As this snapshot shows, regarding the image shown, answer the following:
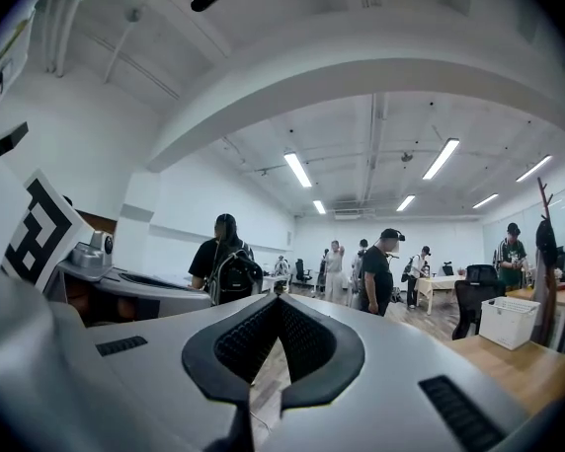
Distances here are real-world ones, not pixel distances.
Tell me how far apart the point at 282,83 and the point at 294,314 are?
0.955 meters

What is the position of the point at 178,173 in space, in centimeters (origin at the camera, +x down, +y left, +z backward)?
(-78.8, 156.8, -188.3)

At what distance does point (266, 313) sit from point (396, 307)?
4.529 meters

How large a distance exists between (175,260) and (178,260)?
5.2 centimetres

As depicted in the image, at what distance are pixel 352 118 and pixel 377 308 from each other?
2.653 m

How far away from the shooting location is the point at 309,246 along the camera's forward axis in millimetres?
5777

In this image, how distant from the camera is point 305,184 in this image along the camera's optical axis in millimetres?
3128

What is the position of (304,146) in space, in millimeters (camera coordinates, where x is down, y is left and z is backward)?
(-1574, -446, -2710)

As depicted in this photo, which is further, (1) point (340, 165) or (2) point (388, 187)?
(2) point (388, 187)

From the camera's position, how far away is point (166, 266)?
1.836 meters

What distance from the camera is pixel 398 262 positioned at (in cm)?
424.7

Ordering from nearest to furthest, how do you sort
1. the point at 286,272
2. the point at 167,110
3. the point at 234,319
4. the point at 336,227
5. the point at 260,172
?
1. the point at 234,319
2. the point at 167,110
3. the point at 260,172
4. the point at 286,272
5. the point at 336,227

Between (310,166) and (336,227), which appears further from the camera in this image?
(336,227)

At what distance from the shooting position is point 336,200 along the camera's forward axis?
5189mm

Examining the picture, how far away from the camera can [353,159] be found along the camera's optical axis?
295.6 cm

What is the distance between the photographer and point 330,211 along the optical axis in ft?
17.957

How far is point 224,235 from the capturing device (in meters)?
1.020

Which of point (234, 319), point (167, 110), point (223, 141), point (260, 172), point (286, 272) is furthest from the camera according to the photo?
point (286, 272)

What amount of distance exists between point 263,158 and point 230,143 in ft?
2.859

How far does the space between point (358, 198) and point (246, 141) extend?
412.8cm

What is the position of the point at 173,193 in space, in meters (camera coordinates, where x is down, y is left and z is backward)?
(-0.460, 1.593, -1.848)

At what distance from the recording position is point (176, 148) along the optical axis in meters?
1.090

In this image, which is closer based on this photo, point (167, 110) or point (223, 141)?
point (167, 110)
